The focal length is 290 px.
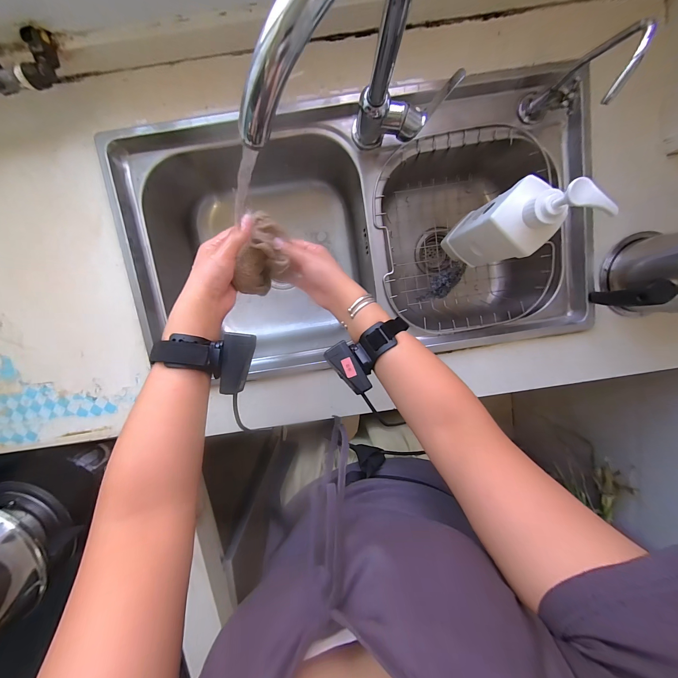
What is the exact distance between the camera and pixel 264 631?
18.1 centimetres

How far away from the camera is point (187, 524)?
26.6 centimetres

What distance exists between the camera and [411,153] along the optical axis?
0.465 m

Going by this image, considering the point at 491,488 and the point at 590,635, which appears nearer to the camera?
the point at 590,635

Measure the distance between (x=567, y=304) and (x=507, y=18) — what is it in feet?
1.437

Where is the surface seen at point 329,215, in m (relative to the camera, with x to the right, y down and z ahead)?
(-0.019, -0.264, 0.612)

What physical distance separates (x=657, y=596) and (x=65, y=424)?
28.90 inches

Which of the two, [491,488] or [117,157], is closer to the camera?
[491,488]

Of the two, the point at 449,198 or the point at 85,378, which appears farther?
the point at 449,198

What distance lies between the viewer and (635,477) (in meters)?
0.808

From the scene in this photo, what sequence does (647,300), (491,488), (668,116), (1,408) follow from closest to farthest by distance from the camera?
(491,488)
(647,300)
(668,116)
(1,408)

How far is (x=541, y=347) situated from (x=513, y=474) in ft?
1.209

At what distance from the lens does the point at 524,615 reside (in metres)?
0.157

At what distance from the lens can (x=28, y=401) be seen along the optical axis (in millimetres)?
498

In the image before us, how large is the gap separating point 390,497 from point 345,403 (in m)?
0.211

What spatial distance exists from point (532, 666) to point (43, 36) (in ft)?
2.478

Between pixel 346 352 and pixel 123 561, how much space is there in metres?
0.269

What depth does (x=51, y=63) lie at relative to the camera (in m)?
0.372

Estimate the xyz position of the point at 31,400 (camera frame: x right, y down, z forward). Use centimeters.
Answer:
(-53.3, 10.6, 49.8)

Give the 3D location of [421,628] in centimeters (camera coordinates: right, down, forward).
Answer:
(4.5, 16.0, 15.8)

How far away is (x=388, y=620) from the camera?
0.546 feet

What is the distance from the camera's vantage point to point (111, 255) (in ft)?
1.540

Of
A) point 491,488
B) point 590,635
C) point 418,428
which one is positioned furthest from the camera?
point 418,428
